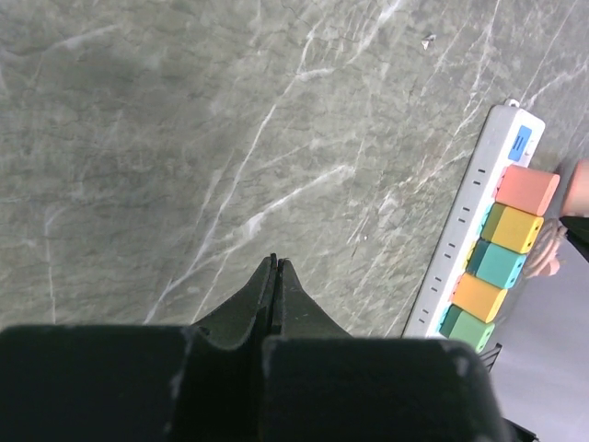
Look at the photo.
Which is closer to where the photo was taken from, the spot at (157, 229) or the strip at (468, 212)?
The spot at (157, 229) is nearer the lens.
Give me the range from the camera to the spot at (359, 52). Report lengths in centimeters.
It's 23.2 centimeters away.
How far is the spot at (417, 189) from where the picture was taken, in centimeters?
Roughly 33.6 centimeters from the viewpoint.
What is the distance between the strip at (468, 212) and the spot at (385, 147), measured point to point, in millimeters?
They're about 152 millimeters apart.
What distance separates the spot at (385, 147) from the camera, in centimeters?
Depth: 28.5 centimeters.
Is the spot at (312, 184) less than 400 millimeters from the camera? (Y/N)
Y
